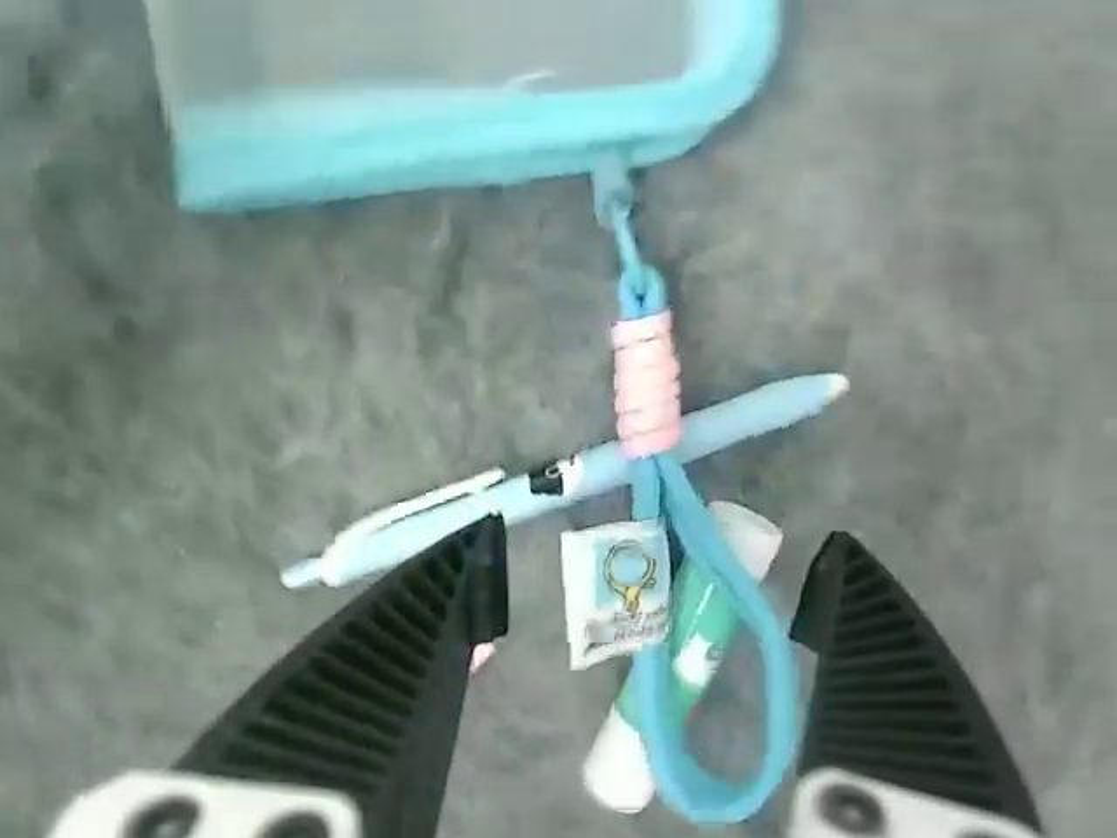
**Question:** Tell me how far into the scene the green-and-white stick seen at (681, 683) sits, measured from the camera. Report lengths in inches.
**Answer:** Approx. 7.7in

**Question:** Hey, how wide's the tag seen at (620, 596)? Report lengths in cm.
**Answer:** Approx. 2.6cm

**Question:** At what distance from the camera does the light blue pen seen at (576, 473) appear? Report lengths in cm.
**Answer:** Approx. 19.5cm

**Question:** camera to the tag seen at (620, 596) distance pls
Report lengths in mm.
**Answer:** Approx. 186mm

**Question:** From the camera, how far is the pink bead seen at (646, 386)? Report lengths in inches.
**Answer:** Approx. 7.0in

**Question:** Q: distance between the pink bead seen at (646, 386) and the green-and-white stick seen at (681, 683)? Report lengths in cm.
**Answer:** Approx. 7.6cm

